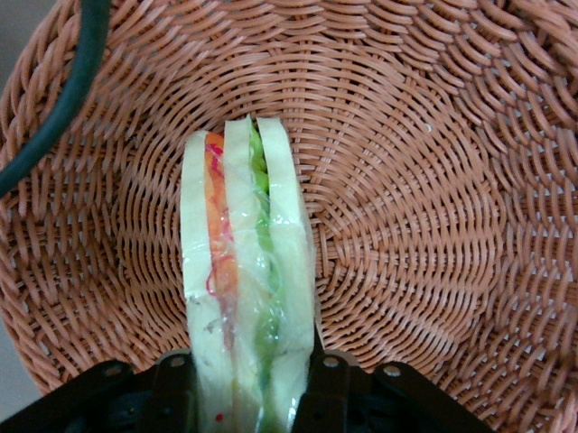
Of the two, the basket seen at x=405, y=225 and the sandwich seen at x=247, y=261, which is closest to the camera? The sandwich.
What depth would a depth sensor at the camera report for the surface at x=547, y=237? 16.3 centimetres.
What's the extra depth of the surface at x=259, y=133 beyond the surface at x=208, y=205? 2.1 centimetres.
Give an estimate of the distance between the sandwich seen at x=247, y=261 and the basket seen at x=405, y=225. 10.0 centimetres.
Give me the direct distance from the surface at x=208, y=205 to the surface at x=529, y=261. 15.8 centimetres.
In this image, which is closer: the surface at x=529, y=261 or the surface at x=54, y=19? The surface at x=54, y=19.
